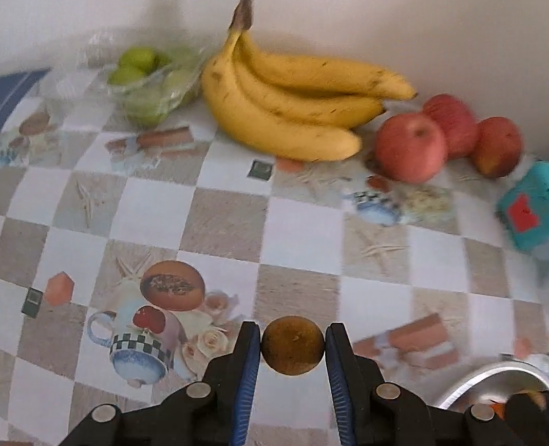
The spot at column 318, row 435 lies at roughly 0.19 m from the camera.
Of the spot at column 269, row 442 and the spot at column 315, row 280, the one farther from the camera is the spot at column 315, row 280.
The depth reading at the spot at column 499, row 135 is 0.30 m.
